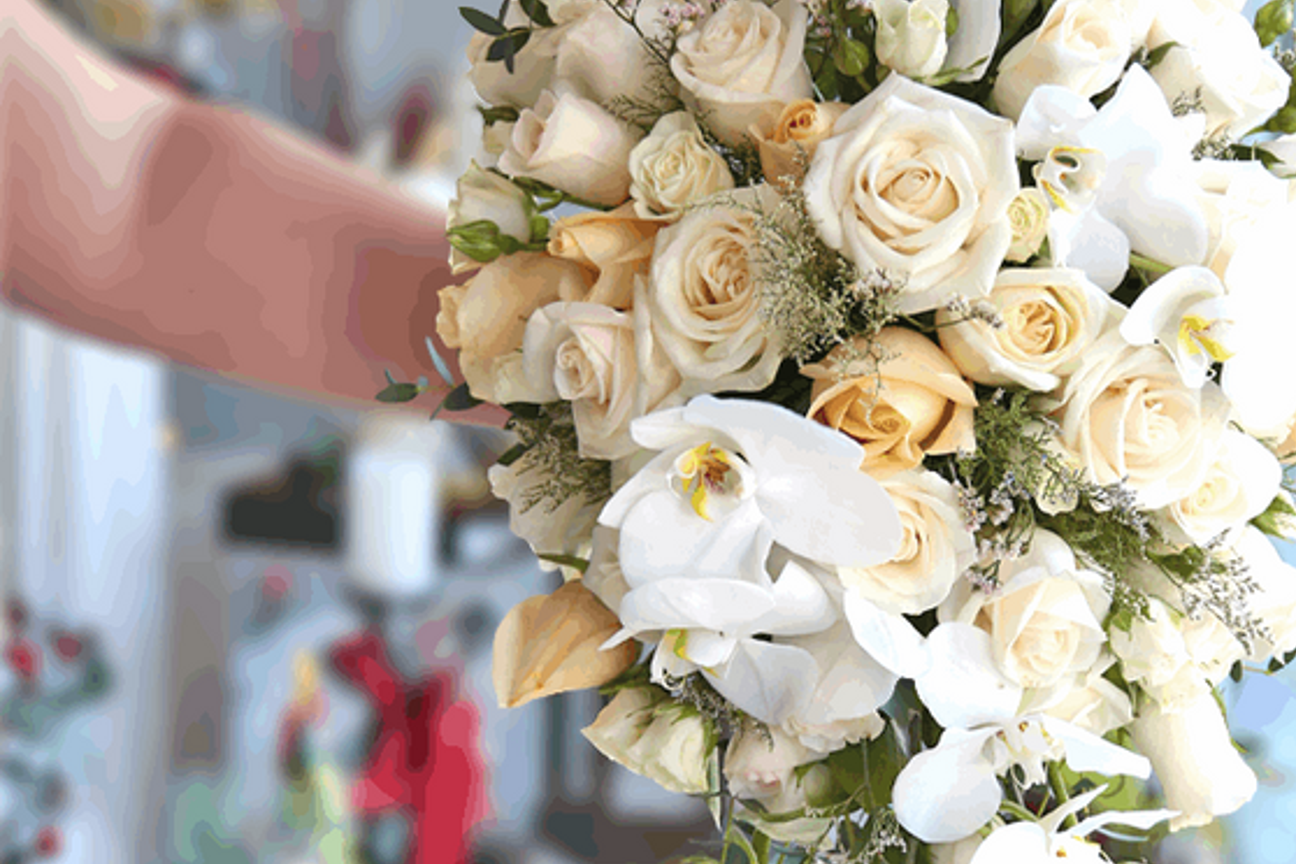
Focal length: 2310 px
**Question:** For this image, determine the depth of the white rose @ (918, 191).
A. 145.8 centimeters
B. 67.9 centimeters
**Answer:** B.

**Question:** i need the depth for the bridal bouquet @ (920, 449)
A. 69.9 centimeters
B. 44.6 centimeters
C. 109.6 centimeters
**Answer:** A.

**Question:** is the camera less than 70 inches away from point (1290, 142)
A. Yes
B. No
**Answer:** A.

